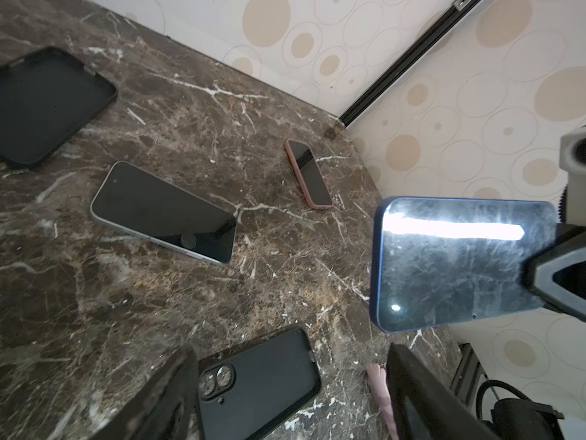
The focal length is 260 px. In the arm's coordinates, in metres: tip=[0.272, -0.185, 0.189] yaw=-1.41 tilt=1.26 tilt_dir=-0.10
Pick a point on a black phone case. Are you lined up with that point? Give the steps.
Black phone case: at (44, 94)
Where the gripper would land if lowered straight down: (146, 408)
Offset right in the picture ≈ -0.181 m
Offset up in the picture ≈ 0.233 m
Picture right, in the arm's axes = (cos(yaw), sin(yaw)) = (cos(-1.41), sin(-1.41)) = (0.160, -0.987)
Picture up, in the arm's axes = (-sin(yaw), cos(yaw)) = (0.987, 0.160)
Move = offset right × picture right + offset up × picture up = -0.181 × (0.160, -0.987) + 0.233 × (0.987, 0.160) = (0.201, 0.216) m
Target = tip + move = (0.272, -0.185) + (0.201, 0.216) = (0.473, 0.031) m
Length of the move = √(0.201² + 0.216²) = 0.295 m
Lined up (within 0.02 m)? 0.295 ≥ 0.02, so no
